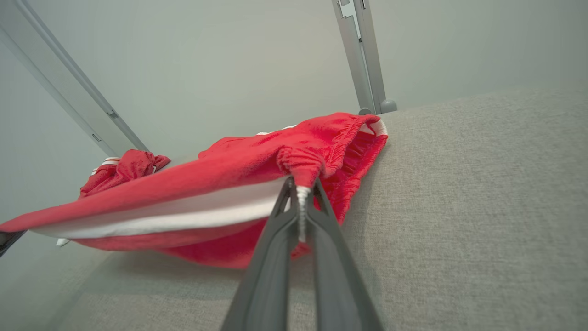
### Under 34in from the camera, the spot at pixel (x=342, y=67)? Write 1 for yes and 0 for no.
1

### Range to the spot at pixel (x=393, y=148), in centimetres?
Relative to the camera, the spot at pixel (x=393, y=148) sits at a depth of 23.0cm.

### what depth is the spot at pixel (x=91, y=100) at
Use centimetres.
Along the camera's viewing axis, the spot at pixel (x=91, y=100) is 88.4cm out.

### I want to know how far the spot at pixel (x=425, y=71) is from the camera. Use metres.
The depth of the spot at pixel (x=425, y=71) is 0.537m.

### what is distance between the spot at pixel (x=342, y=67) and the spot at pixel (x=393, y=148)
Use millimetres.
The actual distance between the spot at pixel (x=342, y=67) and the spot at pixel (x=393, y=148) is close to 428mm.

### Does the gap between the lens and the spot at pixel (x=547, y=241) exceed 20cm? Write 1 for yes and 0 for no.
0

